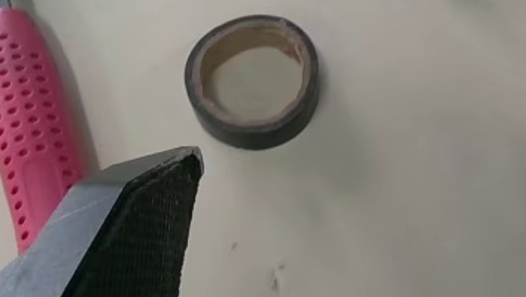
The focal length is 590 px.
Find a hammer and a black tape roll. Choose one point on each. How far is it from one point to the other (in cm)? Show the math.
Hammer: pixel (32, 133), depth ≈ 16.0 cm
Black tape roll: pixel (237, 36), depth ≈ 18.7 cm
Difference in the image plane ≈ 6.0 cm
Depth difference = 18.7 - 16.0 = 2.7 cm
Total distance = sqrt(difference in the image plane^2 + depth difference^2) = sqrt(6.0^2 + 2.7^2) = 6.6 cm
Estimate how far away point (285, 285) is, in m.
0.156
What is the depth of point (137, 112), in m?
0.178
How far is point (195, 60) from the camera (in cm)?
17.8
